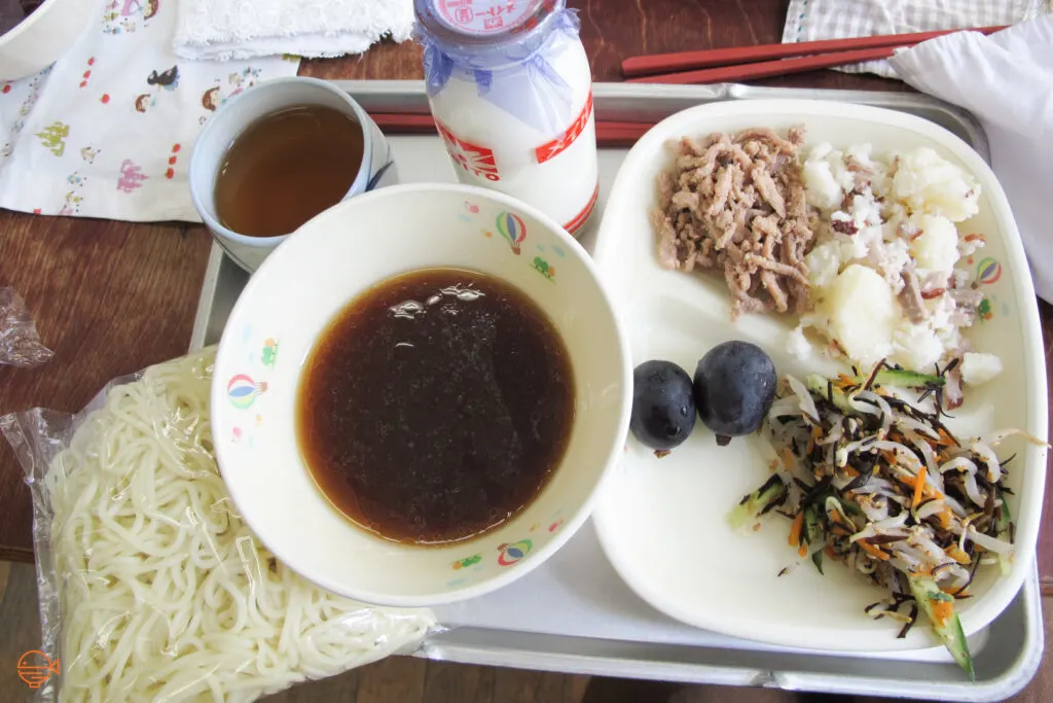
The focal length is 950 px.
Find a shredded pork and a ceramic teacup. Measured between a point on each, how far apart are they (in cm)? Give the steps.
Shredded pork: at (738, 216), depth ≈ 37.2 cm
Ceramic teacup: at (249, 115), depth ≈ 37.2 cm
Gap in the image plane ≈ 19.6 cm
Depth gap = 37.2 − 37.2 = 0.0 cm
Straight-line distance = √(gap in the image plane² + depth gap²) = √(19.6² + 0.0²) = 19.6 cm
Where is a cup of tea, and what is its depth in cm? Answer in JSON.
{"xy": [282, 164], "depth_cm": 37.5}
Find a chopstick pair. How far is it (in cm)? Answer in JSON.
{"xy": [773, 58], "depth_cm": 41.7}
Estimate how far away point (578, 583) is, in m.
0.35
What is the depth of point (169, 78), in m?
0.44
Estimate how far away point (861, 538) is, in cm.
33.0
